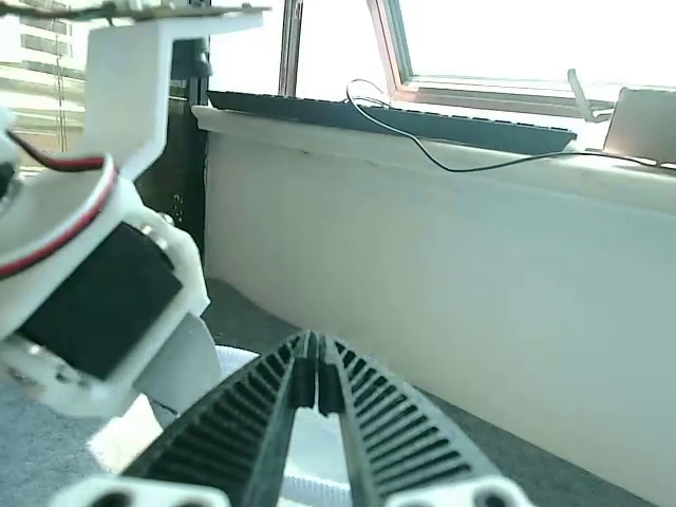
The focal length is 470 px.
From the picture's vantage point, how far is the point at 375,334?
56.1cm

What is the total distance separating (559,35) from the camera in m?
0.764

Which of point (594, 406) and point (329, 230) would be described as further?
point (329, 230)

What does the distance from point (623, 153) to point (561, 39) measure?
0.485m

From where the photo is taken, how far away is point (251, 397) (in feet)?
0.329

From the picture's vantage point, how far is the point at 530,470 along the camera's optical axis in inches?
16.72

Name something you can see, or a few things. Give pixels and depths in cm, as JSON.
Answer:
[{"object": "white wall", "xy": [475, 275], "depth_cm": 46.6}]

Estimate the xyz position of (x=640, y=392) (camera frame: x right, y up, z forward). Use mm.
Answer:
(240, -114, 393)

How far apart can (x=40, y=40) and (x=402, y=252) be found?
483 millimetres

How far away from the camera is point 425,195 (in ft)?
1.588

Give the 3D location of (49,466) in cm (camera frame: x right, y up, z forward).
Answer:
(-23.6, -16.7, 37.3)

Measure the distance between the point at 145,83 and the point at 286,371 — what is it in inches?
3.17

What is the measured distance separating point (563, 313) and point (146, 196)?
0.564 meters

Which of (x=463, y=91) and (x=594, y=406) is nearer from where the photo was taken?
(x=594, y=406)

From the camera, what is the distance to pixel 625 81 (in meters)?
0.751

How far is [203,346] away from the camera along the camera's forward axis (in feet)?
0.455

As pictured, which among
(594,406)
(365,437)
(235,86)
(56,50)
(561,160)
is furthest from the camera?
(235,86)

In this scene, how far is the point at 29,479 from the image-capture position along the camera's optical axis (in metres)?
0.358
